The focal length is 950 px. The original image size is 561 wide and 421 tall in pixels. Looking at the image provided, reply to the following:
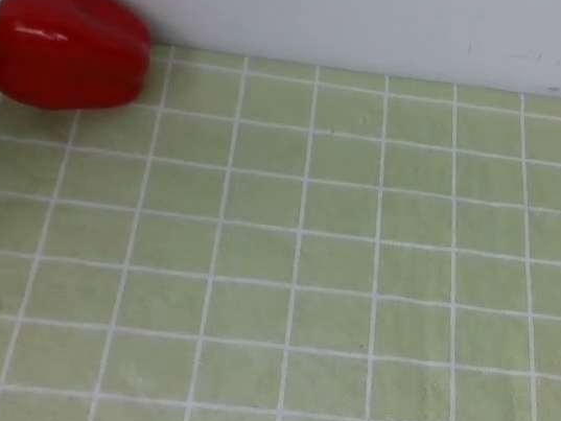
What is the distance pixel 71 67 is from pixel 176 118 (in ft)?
0.238

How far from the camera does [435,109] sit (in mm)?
637

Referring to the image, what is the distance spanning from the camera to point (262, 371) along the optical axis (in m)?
0.522

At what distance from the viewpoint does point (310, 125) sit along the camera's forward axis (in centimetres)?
62.1

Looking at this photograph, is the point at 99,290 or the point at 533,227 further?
the point at 533,227

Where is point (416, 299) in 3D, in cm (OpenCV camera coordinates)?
(8.0, 5.2, 55.3)

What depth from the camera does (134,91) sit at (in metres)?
0.611

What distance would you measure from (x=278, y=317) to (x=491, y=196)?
164 millimetres

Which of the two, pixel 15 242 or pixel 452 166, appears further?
pixel 452 166

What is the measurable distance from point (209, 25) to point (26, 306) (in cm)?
21.7

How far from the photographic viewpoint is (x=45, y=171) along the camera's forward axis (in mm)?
587

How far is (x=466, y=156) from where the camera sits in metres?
0.616

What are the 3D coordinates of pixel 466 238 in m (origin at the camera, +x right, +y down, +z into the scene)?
(0.115, 0.017, 0.580)

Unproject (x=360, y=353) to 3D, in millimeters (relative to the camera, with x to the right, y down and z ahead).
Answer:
(45, 81, 532)

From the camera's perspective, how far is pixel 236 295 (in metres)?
0.548

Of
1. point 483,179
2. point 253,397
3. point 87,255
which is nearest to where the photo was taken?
point 253,397

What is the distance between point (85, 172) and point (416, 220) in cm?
20.2

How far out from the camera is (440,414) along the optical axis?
0.513 metres

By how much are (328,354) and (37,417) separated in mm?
156

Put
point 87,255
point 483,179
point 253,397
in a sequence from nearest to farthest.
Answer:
point 253,397 < point 87,255 < point 483,179

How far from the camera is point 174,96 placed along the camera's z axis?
627 mm
